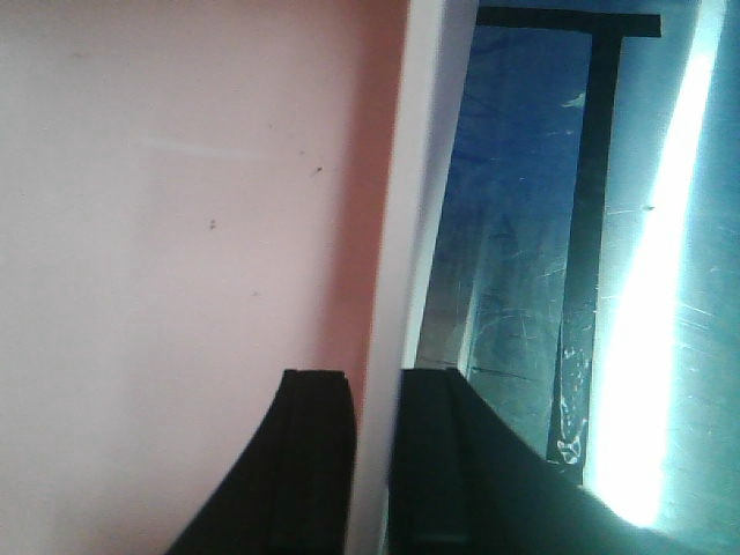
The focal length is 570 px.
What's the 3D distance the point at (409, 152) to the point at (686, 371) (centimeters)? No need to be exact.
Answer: The Euclidean distance from the point at (409, 152) to the point at (686, 371) measures 24 cm.
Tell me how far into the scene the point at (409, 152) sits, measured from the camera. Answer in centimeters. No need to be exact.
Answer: Along the camera's viewing axis, the point at (409, 152) is 11 cm out.
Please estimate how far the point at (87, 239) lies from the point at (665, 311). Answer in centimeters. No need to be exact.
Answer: In the real scene, the point at (87, 239) and the point at (665, 311) are separated by 27 cm, point to point.
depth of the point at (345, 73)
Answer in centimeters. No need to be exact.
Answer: The range from the camera to the point at (345, 73) is 21 cm.
